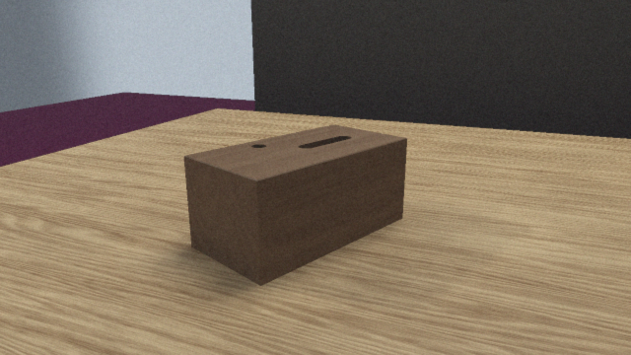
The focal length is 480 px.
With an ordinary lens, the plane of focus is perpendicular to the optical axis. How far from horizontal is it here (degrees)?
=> 72°.
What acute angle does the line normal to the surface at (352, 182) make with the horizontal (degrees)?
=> 0°.
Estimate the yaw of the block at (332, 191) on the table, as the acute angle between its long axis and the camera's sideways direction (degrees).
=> 46°.
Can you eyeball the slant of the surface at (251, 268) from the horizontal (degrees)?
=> 90°.
